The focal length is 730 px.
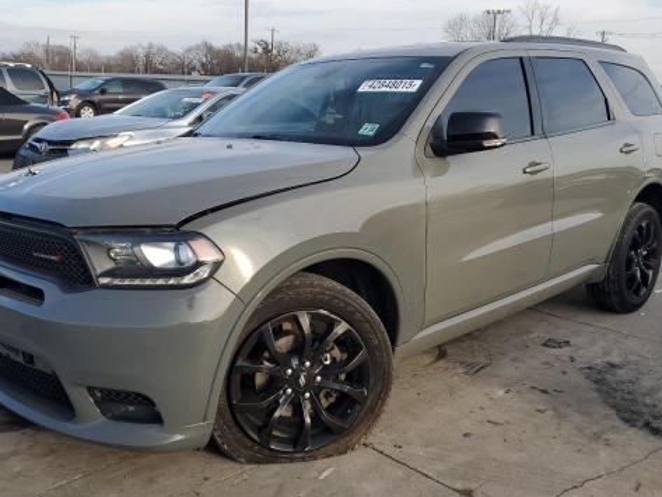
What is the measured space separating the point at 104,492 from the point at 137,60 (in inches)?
2728

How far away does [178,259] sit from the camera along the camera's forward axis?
249 centimetres

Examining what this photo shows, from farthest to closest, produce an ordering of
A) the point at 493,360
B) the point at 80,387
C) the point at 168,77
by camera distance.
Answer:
the point at 168,77, the point at 493,360, the point at 80,387

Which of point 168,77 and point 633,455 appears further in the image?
point 168,77

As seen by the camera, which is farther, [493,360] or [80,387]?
[493,360]

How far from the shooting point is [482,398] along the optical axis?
12.2ft

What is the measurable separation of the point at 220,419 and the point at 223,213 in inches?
30.9

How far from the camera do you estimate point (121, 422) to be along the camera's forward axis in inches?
101

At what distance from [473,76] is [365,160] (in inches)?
37.5

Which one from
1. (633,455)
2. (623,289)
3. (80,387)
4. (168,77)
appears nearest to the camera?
(80,387)

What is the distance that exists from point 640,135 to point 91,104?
17954 millimetres

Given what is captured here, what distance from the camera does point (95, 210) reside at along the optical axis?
256 centimetres

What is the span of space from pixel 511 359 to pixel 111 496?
2.46 meters

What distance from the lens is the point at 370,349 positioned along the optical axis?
302 cm

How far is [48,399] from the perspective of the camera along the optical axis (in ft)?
9.03

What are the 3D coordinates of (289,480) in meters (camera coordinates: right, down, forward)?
(-0.17, 0.92, 2.85)

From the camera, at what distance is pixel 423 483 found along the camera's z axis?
2.88m

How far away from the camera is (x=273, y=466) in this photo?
2.93 meters

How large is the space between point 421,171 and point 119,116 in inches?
269

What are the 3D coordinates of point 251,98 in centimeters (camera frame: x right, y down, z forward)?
(-47, -88, 432)

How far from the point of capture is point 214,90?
10.0 meters

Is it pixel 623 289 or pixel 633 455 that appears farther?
pixel 623 289

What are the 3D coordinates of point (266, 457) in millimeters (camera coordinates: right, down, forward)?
(-258, 835, 2891)
